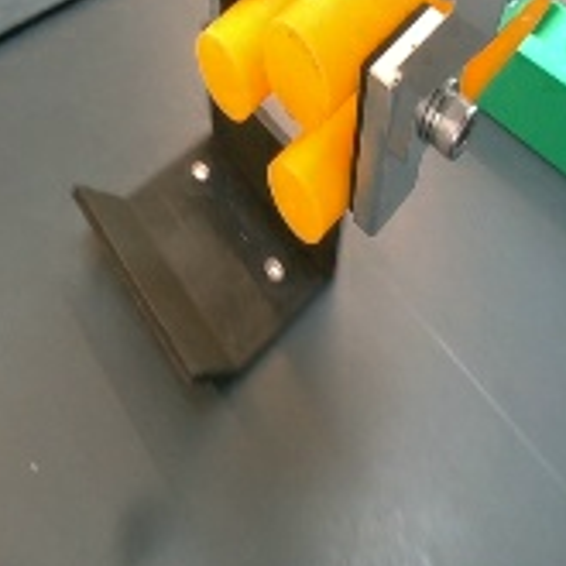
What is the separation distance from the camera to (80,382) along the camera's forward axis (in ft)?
0.985

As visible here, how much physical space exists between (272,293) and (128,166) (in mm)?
128

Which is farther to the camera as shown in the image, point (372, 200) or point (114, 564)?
point (114, 564)

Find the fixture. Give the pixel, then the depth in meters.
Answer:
(204, 272), 0.322 meters

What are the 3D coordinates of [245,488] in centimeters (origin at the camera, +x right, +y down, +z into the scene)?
(-1.9, 7.8, 27.9)

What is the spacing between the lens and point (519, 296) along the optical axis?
32.9cm

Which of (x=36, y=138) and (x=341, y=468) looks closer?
(x=341, y=468)

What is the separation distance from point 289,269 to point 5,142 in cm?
21.5

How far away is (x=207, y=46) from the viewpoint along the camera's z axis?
0.132 m

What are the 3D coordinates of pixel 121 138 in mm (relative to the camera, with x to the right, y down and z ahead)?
(-114, -77, 374)

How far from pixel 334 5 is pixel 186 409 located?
0.216 m

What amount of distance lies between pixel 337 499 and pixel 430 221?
0.151 metres

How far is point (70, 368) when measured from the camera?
0.994ft

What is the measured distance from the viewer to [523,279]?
334 millimetres

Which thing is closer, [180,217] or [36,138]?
[180,217]

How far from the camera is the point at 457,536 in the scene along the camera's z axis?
27.1cm

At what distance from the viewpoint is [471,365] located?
30.9 cm

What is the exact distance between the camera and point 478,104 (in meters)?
0.392
